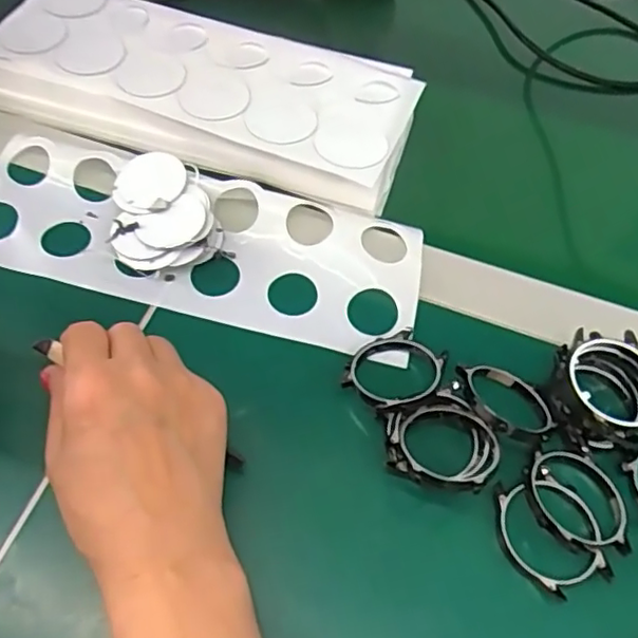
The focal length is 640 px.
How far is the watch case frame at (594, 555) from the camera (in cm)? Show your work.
Edges: (496, 493), (593, 575)
Actual span ≈ 5.7 cm
Span in pixels = sqrt((593 - 496)^2 + (575 - 493)^2) = 127 px
Distance = focal length * actual span / span in pixels = 640 * 5.7 / 127 = 28.7 cm
